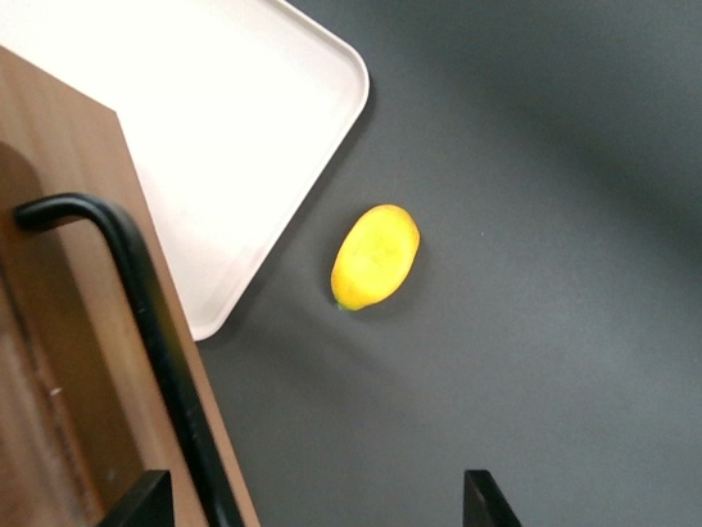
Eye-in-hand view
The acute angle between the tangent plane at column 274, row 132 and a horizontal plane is 0 deg.
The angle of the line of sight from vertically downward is 4 deg.
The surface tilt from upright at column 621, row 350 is 90 deg.
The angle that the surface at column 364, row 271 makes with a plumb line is 88 deg.
